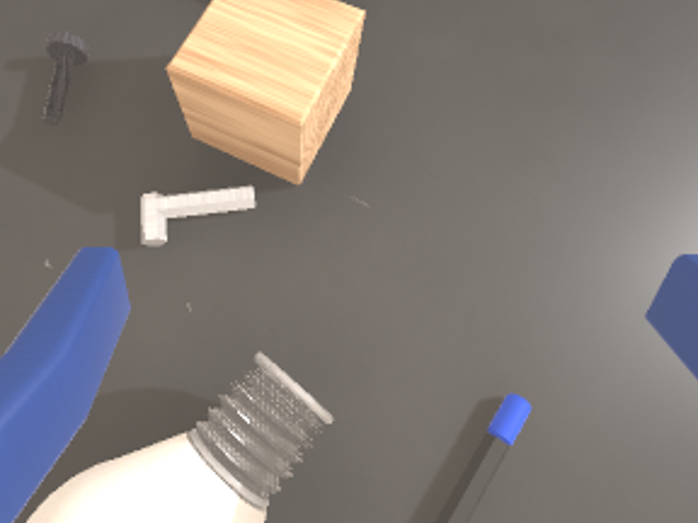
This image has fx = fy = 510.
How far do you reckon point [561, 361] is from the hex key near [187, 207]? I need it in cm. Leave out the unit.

12.6

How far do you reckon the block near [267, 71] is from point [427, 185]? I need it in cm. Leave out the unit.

7.1

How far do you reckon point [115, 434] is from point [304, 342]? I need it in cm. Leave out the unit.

6.3

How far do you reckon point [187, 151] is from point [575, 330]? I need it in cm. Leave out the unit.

14.0

